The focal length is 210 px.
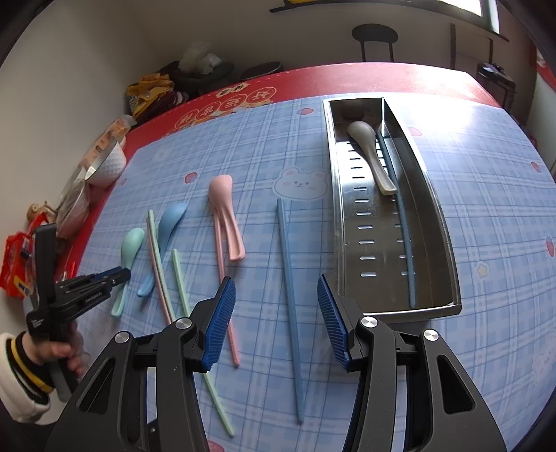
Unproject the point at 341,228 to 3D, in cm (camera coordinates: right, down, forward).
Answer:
(5.2, -0.2, 15.9)

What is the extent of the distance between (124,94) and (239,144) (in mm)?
1023

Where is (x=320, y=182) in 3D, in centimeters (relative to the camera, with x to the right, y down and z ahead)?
(5.3, -5.6, 23.9)

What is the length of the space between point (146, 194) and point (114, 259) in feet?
0.45

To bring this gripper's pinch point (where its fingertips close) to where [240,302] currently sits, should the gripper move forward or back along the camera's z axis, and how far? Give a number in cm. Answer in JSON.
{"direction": "forward", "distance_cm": 6.8}

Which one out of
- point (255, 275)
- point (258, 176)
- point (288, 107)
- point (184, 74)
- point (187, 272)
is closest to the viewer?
point (255, 275)

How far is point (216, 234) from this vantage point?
24.1 cm

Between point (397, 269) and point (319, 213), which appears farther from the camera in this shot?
point (319, 213)

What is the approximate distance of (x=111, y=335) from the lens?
0.22 m

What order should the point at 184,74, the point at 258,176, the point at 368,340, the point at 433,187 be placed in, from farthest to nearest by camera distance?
the point at 184,74
the point at 258,176
the point at 433,187
the point at 368,340

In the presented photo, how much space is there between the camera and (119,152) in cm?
45.1

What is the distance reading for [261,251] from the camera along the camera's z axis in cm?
21.9

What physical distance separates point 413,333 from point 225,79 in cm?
137.5

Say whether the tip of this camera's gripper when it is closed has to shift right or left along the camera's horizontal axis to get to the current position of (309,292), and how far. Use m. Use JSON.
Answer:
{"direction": "right", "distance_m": 0.030}

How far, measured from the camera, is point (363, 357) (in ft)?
0.20

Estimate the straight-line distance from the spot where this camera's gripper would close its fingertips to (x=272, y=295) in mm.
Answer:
67

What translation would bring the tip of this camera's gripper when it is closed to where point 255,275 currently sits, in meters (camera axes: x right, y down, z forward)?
(-0.020, 0.007, 0.078)

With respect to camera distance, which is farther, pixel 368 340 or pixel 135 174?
pixel 135 174

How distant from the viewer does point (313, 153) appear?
0.27 m

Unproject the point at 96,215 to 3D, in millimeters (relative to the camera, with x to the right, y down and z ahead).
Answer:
(-466, -41, 416)

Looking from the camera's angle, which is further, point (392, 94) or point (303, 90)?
point (303, 90)

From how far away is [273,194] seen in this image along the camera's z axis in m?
0.25

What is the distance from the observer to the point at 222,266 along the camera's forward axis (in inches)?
8.58

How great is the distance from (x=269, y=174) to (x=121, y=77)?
3.863 ft

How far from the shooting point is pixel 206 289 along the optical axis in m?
0.22

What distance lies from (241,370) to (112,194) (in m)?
0.52

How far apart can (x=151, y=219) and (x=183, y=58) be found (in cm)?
108.7
